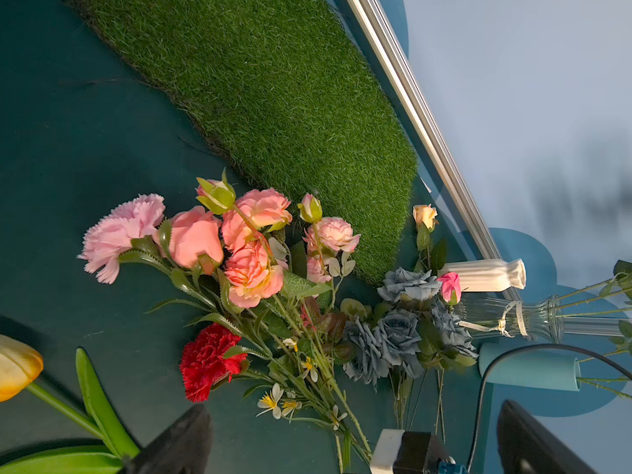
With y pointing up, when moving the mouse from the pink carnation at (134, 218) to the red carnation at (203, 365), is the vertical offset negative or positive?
Negative.
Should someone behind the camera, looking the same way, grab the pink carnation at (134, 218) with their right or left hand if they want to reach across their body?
Right.
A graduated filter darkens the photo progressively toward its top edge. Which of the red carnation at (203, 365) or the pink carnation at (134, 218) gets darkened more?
The pink carnation.
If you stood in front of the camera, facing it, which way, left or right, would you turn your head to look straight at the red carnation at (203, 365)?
Right.
